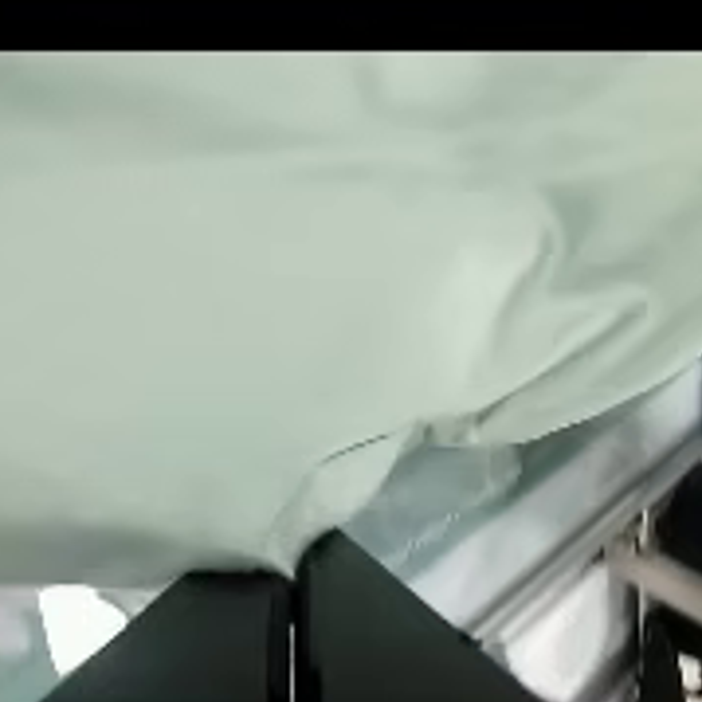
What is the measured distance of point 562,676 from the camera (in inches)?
24.75

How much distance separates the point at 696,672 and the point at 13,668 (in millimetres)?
567

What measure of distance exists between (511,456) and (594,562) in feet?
0.41

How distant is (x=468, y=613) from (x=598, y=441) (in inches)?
6.37

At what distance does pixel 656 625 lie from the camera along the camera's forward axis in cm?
68.2

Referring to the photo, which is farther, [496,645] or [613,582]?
[613,582]

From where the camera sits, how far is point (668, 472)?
69.7 cm

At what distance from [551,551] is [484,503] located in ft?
0.30

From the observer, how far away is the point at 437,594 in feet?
1.67

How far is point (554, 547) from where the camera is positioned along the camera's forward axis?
0.60 metres

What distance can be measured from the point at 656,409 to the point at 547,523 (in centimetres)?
15.5

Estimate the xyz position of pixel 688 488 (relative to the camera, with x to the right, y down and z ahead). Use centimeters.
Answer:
(24.4, 10.0, 69.1)

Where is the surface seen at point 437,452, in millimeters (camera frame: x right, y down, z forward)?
(45, 53, 493)

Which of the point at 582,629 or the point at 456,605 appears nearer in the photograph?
the point at 456,605

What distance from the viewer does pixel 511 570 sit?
1.858 feet

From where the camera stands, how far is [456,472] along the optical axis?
0.51 meters

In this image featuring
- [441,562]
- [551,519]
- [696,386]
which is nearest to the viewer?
[441,562]

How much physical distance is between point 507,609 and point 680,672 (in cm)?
20.1

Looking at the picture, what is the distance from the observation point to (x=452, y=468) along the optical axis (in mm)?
505

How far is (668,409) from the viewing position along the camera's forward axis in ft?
2.32

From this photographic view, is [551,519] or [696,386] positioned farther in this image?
[696,386]

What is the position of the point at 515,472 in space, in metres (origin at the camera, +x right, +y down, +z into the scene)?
(0.096, 0.071, 0.554)

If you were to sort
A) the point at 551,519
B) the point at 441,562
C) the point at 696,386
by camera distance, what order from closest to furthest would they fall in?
the point at 441,562, the point at 551,519, the point at 696,386
